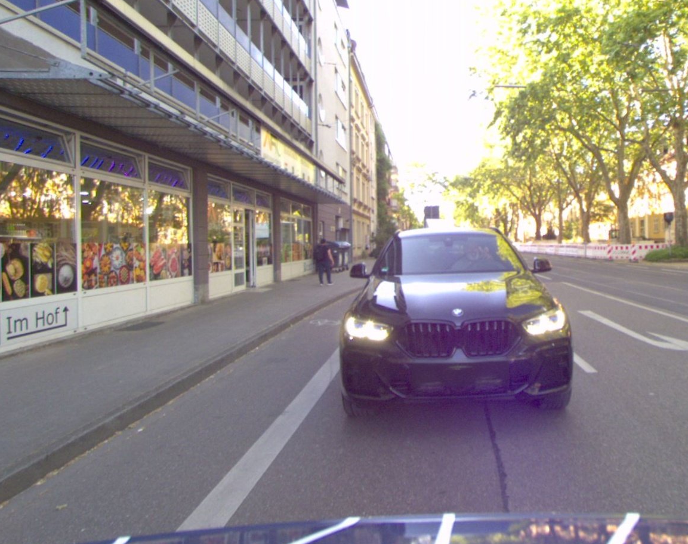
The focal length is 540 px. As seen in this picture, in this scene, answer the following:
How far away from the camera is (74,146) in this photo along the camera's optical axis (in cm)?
893

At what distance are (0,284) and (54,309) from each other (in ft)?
3.27

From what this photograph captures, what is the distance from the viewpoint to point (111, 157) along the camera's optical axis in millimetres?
10141

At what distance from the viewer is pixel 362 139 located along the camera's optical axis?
44.4 metres

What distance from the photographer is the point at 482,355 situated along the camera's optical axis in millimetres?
4058

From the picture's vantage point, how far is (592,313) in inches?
427

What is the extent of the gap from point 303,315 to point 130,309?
3.31m

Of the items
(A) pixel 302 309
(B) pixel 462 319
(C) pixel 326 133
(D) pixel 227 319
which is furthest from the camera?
(C) pixel 326 133

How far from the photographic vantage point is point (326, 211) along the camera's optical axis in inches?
1087

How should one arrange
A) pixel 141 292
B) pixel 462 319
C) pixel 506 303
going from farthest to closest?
pixel 141 292 > pixel 506 303 > pixel 462 319

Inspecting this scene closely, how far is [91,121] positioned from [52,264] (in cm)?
201

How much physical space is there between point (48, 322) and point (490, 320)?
6530 millimetres

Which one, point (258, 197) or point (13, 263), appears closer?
point (13, 263)

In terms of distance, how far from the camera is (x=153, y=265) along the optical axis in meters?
11.1

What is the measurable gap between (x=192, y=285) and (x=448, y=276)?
23.0 feet

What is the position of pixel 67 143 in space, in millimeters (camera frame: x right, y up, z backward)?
(-3797, 1873, -8699)

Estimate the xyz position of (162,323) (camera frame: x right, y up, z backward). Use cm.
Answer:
(-319, -93, -1115)

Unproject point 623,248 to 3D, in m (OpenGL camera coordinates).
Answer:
(19.92, 1.57, -35.13)

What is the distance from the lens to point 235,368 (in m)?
7.94

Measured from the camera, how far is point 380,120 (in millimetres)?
57039

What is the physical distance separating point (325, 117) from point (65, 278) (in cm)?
2054

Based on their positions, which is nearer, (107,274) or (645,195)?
(107,274)

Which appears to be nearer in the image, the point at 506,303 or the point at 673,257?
the point at 506,303
